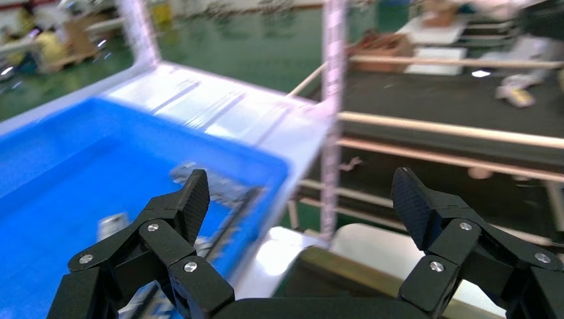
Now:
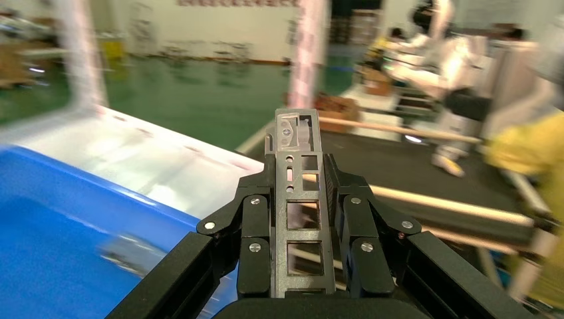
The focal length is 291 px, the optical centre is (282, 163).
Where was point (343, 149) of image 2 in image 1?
[390, 88]
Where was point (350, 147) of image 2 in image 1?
[401, 86]
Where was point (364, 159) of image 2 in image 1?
[416, 97]
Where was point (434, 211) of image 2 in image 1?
[492, 145]
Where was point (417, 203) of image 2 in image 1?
[473, 138]
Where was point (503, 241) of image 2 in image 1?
out of view
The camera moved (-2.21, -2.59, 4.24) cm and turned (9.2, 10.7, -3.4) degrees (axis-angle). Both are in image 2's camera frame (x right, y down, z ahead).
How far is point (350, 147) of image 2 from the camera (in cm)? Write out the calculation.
Same point in image 1: (401, 86)
Lens distortion: small
Corrected for the turn = (401, 86) rotated by (-9.2, -10.7, 3.4) degrees = (342, 142)
Disparity in x = 342 − 350 = -8 px, too small to triangulate
Estimated depth ≈ 122.2 cm
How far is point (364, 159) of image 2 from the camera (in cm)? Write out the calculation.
Same point in image 1: (416, 97)
Lens distortion: small
Corrected for the turn = (416, 97) rotated by (-9.2, -10.7, 3.4) degrees = (355, 153)
Disparity in x = 355 − 364 = -9 px, too small to triangulate
Estimated depth ≈ 115.7 cm
